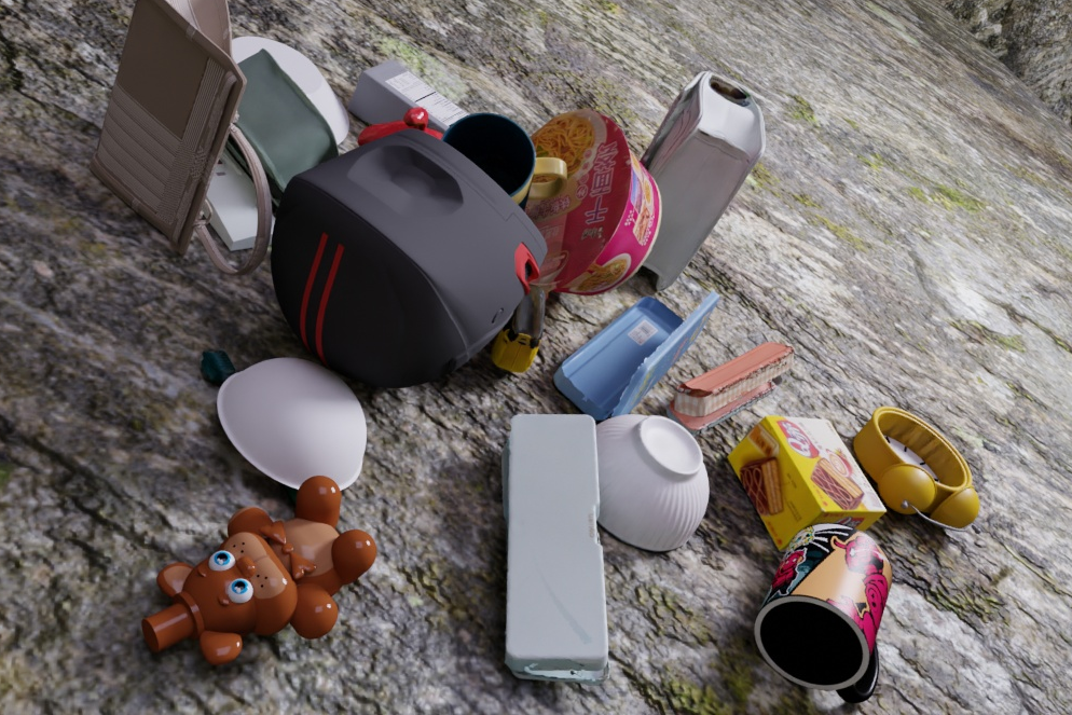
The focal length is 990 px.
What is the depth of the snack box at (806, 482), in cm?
86.8
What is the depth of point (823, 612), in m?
0.711
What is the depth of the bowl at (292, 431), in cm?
66.4
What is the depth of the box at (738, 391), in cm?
95.3
